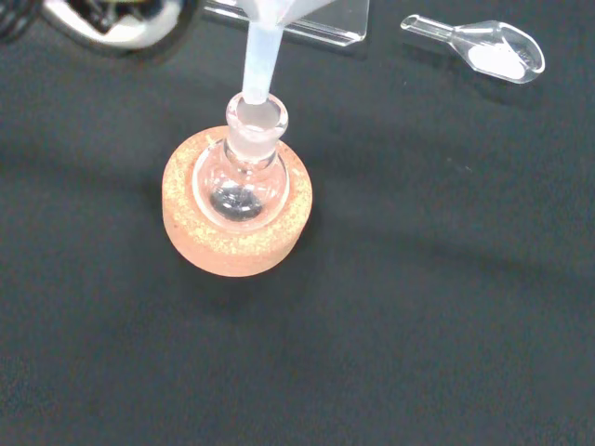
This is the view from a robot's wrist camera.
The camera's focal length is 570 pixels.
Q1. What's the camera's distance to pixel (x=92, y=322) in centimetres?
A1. Approx. 28.1 centimetres

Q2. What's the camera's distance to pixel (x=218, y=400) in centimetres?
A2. Approx. 27.9 centimetres

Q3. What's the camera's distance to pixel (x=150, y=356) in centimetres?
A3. Approx. 28.1 centimetres

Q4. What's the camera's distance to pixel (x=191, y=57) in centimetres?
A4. Approx. 36.3 centimetres

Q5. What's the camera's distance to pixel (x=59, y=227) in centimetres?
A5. Approx. 29.8 centimetres

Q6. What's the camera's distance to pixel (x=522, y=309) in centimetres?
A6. Approx. 33.8 centimetres

